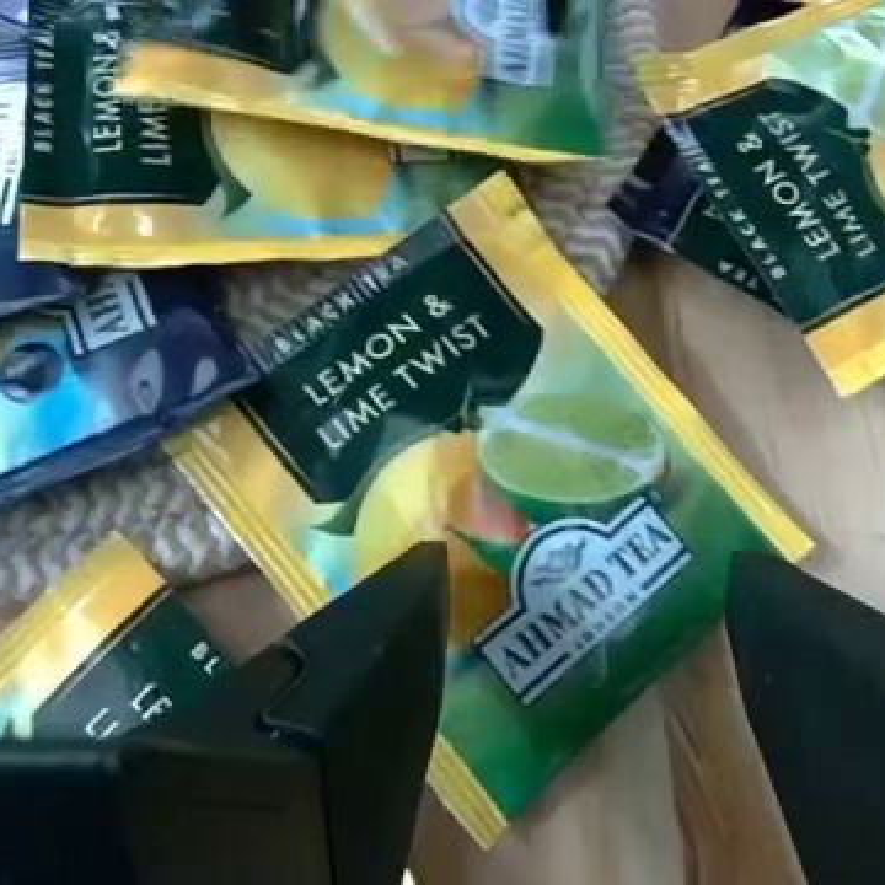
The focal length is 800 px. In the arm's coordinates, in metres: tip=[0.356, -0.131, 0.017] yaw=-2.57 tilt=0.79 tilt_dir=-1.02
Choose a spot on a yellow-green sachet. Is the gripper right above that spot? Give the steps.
Yellow-green sachet: pixel (475, 480)
Spot straight below the gripper: (601, 601)
Error right in the image ≈ -0.019 m
Error up in the image ≈ 0.017 m
Image right, in the arm's axes = (cos(yaw), sin(yaw)) = (cos(-2.57), sin(-2.57)) = (-0.841, -0.541)
Image up, in the arm's axes = (-sin(yaw), cos(yaw)) = (0.541, -0.841)
Move = error right × image right + error up × image up = -0.019 × (-0.841, -0.541) + 0.017 × (0.541, -0.841) = (0.025, -0.004) m
Target = tip + move = (0.356, -0.131) + (0.025, -0.004) = (0.381, -0.135) m
Distance to move = √(0.025² + (-0.004)²) = 0.025 m
Lined up (within 0.02 m)? 0.025 ≥ 0.02, so no
